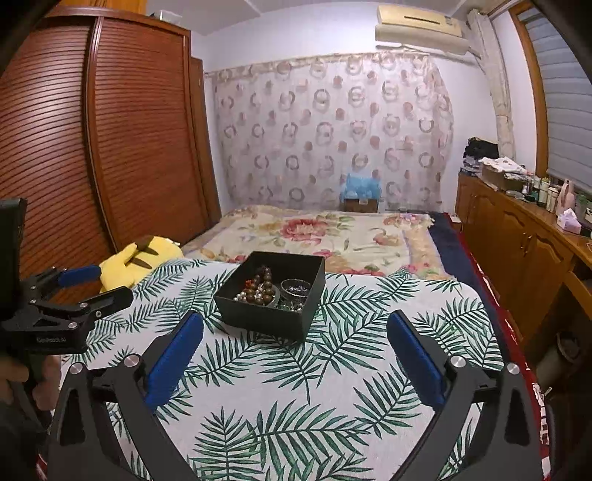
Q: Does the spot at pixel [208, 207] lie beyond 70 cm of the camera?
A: yes
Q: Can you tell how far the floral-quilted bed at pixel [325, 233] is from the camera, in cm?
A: approx. 122.0 cm
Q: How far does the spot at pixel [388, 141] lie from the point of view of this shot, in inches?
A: approx. 69.1 in
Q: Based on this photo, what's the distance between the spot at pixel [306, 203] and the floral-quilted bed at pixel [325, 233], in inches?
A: approx. 42.4 in
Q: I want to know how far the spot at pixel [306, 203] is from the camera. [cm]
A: approx. 222.8 cm
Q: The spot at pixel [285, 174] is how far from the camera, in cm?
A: approx. 214.4 cm
